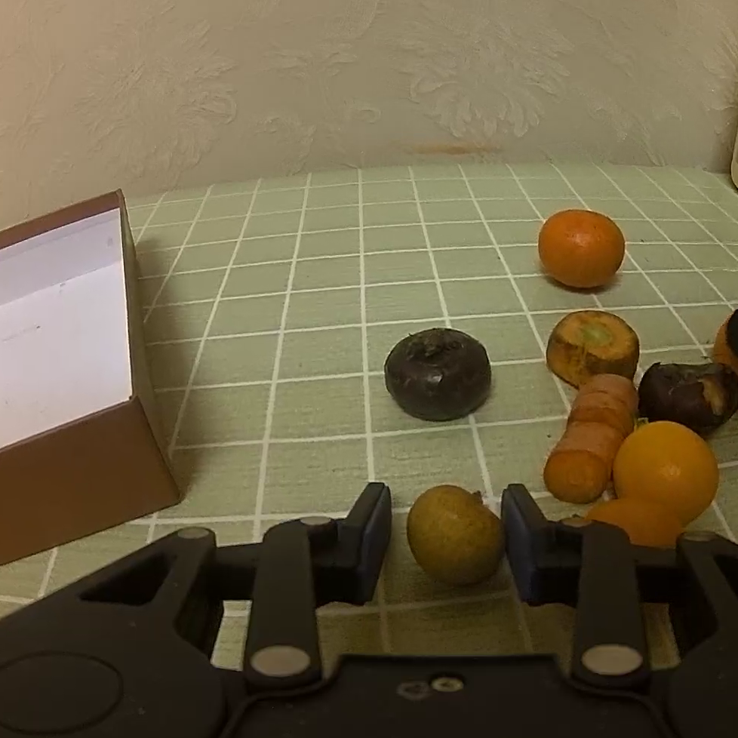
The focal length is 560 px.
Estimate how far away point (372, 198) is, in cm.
36.6
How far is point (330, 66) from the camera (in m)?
0.38
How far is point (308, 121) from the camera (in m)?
0.40
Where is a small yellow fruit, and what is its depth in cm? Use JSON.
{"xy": [455, 538], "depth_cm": 13.3}
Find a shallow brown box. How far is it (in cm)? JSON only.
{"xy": [10, 428], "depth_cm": 18.9}
